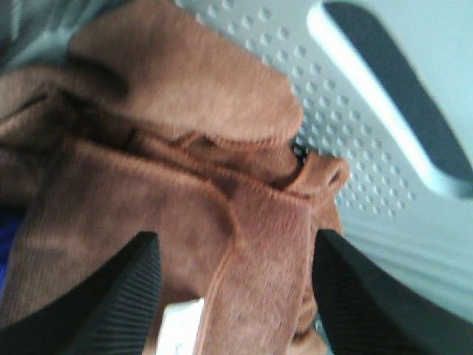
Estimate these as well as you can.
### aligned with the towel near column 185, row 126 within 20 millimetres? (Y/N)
N

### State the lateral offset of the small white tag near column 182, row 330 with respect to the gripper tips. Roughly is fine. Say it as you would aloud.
left: twenty millimetres

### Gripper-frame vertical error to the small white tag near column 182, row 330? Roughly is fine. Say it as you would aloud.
down: thirty-nine millimetres

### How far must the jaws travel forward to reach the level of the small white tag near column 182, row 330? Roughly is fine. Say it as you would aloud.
eight millimetres

